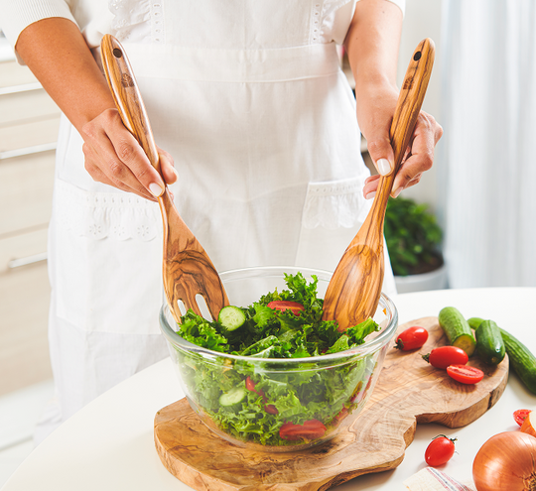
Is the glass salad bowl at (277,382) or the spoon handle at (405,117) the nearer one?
The glass salad bowl is nearer.
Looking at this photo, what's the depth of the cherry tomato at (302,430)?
0.741 metres from the camera.
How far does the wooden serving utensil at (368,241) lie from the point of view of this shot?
That's 0.845 metres.
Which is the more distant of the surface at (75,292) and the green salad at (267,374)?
It's the surface at (75,292).
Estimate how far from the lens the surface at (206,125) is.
It's roughly 1.035 metres from the lens.
